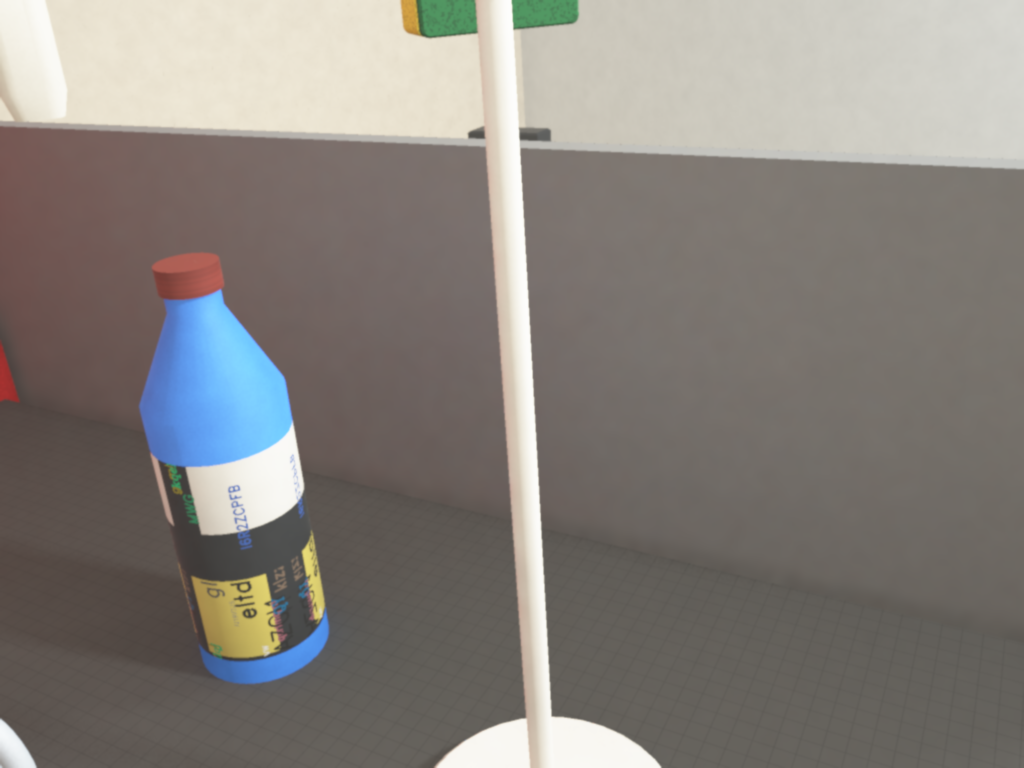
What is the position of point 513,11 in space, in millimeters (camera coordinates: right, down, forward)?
(1, -164, 416)

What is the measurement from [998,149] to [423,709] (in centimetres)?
262.5

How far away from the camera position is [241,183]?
64.4cm

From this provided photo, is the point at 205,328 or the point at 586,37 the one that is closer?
the point at 205,328

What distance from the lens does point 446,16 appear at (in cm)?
40.7

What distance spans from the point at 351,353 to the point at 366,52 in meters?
3.36

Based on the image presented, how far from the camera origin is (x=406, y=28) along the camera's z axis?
430 mm

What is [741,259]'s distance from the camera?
0.50 metres

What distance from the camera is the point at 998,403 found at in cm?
46.8

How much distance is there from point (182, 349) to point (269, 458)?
0.07 m

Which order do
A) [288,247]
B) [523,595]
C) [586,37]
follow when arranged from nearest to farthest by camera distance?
1. [523,595]
2. [288,247]
3. [586,37]

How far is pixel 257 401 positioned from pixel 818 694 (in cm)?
30.9

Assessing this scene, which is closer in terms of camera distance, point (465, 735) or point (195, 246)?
point (465, 735)

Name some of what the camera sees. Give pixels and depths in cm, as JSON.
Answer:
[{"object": "bottle", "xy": [231, 483], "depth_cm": 45.0}]

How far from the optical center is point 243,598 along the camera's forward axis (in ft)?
1.56

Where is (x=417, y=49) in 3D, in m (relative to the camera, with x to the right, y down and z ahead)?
(-0.385, -1.361, 3.854)

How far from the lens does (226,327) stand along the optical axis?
0.44 meters

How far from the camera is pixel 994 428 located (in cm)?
47.4
